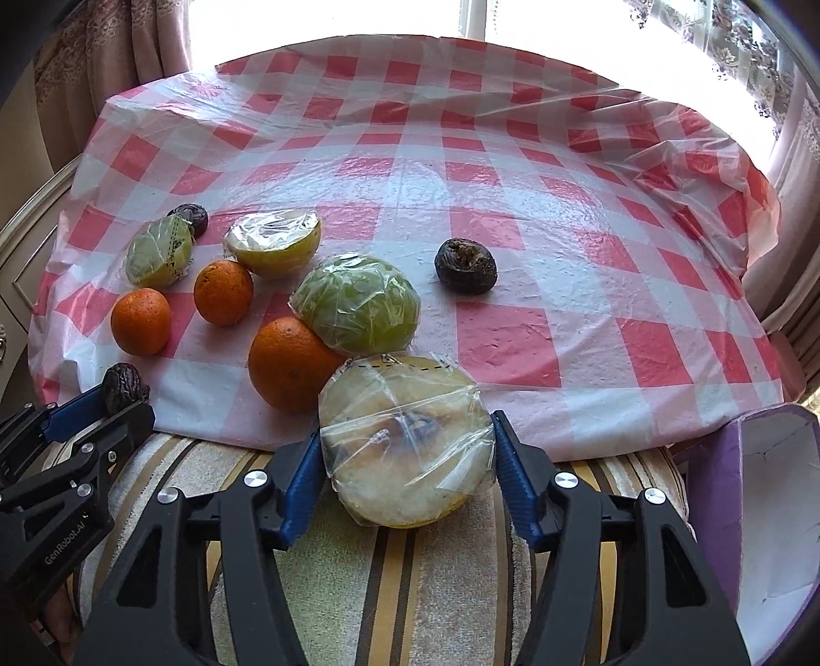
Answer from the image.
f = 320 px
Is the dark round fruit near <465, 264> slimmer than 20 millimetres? no
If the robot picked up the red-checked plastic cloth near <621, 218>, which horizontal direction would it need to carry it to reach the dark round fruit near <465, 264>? left
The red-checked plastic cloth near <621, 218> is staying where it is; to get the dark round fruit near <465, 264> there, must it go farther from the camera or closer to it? farther
